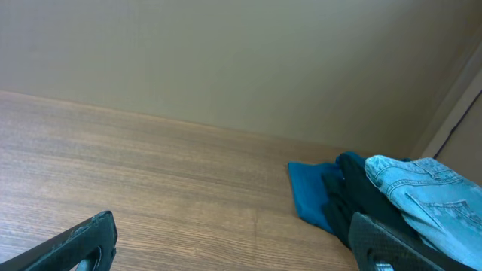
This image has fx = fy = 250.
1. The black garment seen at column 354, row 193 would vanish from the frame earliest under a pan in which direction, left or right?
left
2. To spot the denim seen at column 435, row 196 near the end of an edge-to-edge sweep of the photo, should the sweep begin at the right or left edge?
left
